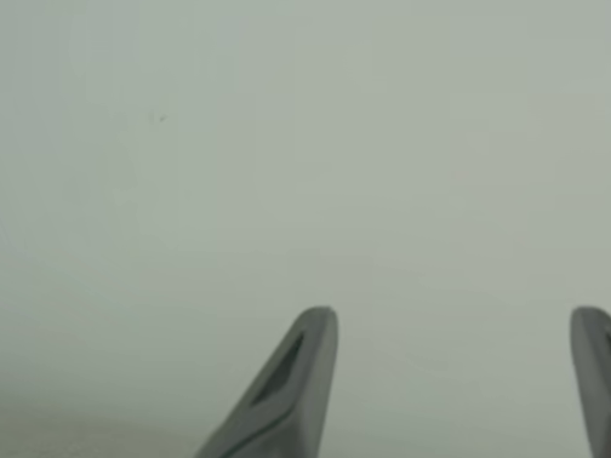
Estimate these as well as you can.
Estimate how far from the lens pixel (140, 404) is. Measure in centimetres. approximately 76.6 cm
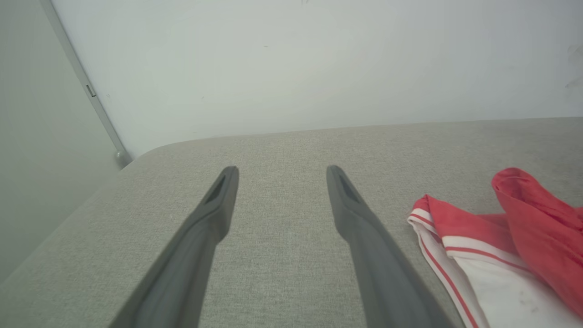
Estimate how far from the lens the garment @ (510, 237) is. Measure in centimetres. approximately 18.3 cm
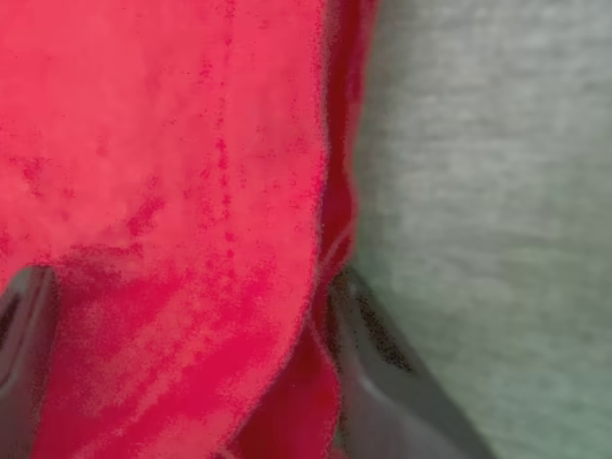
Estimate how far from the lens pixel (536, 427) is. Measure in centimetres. approximately 8.5 cm
